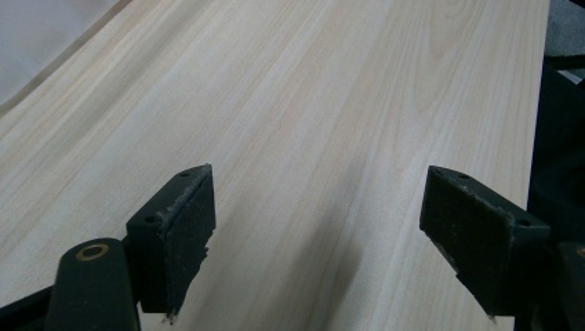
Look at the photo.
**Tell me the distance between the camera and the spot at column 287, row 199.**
131 mm

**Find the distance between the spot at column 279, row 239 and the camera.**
124 mm

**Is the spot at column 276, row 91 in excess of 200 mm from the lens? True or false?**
False

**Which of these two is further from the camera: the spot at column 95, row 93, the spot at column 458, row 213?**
The spot at column 95, row 93

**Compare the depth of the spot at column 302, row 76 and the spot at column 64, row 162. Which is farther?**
The spot at column 302, row 76

